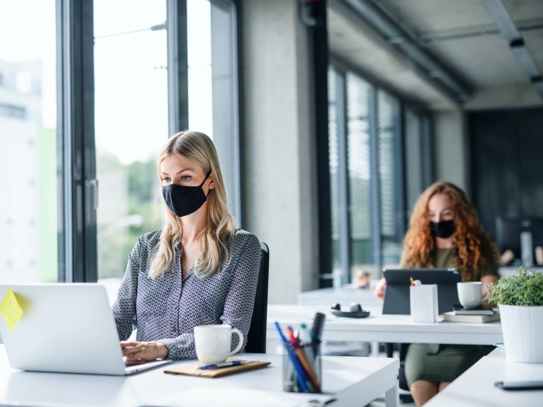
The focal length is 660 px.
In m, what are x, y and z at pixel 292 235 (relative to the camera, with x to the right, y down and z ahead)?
(0.15, 0.23, 4.66)

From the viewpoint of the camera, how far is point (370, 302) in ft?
11.8

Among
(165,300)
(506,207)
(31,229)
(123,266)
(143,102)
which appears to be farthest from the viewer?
(506,207)

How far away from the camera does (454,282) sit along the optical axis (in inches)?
104

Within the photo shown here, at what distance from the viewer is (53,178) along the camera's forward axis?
10.3ft

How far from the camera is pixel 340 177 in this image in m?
6.66

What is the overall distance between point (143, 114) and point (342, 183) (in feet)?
10.4

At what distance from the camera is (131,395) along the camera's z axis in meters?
1.38

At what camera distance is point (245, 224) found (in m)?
4.77

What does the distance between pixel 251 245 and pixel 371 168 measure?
5868mm

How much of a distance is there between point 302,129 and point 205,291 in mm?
2876

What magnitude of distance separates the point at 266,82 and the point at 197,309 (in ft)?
9.96

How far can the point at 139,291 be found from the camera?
208 cm

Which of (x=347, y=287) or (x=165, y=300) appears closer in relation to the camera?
(x=165, y=300)

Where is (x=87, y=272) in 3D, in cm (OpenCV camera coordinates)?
(-91, 34, 324)

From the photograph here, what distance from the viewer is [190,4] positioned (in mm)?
4284

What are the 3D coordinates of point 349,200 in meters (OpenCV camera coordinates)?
(0.79, -0.03, 6.77)

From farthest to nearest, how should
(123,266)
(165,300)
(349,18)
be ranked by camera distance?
(349,18) → (123,266) → (165,300)

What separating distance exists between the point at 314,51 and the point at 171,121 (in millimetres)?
1496

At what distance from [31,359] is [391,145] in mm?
7613

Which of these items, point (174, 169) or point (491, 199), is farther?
point (491, 199)

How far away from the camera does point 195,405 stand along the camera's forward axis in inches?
49.7

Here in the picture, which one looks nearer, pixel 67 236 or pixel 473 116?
pixel 67 236
